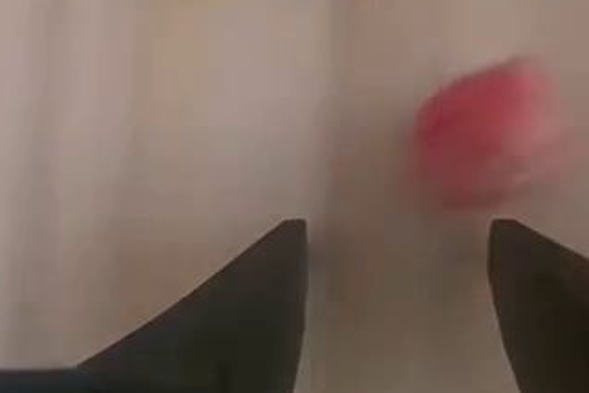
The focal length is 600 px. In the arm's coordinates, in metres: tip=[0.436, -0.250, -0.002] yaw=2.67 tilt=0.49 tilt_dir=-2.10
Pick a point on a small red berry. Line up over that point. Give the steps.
Small red berry: at (489, 134)
Where the gripper would land: (403, 237)
Offset right in the image: about 0.017 m
Offset up in the image: about 0.020 m
Image right, in the arm's axes = (cos(yaw), sin(yaw)) = (cos(2.67), sin(2.67)) = (-0.891, 0.454)
Image up, in the arm's axes = (-sin(yaw), cos(yaw)) = (-0.454, -0.891)
Move = offset right * image right + offset up * image up = 0.017 * (-0.891, 0.454) + 0.020 * (-0.454, -0.891) = (-0.024, -0.010) m
Target = tip + move = (0.436, -0.250) + (-0.024, -0.010) = (0.412, -0.260) m
Length of the move = sqrt((-0.024)^2 + (-0.010)^2) = 0.026 m
Already lined up (within 0.02 m)? 0.026 >= 0.02, so no
